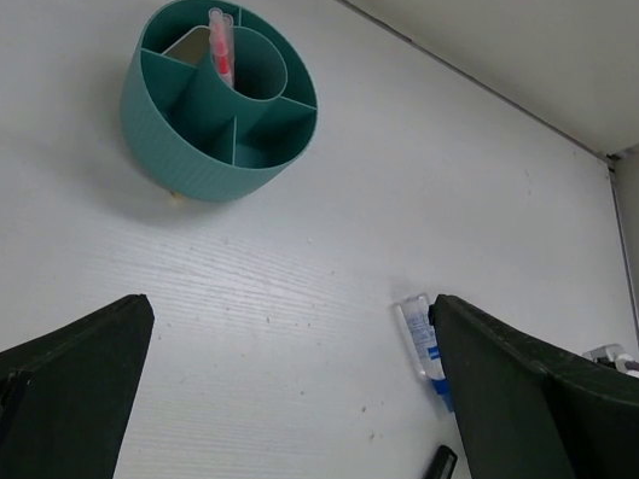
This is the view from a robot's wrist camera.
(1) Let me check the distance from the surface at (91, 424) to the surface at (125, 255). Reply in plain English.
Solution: From the surface at (91, 424) to the surface at (125, 255) it is 28.8 centimeters.
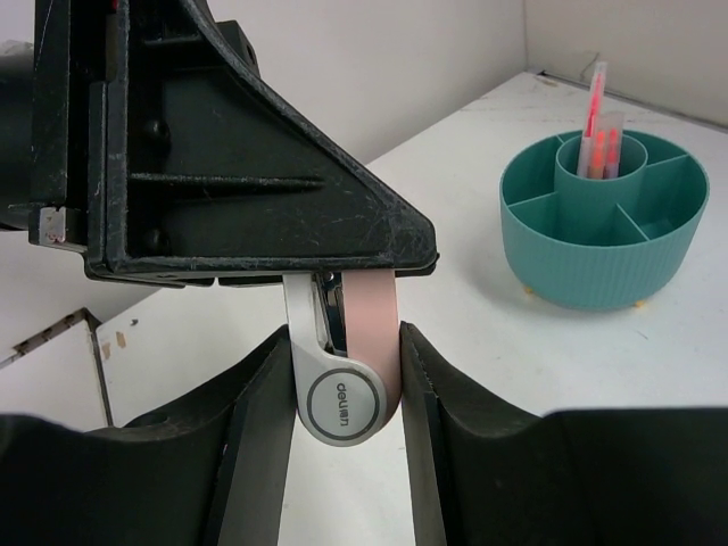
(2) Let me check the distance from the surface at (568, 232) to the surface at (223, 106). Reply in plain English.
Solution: From the surface at (568, 232) to the surface at (223, 106) it is 31.8 centimeters.
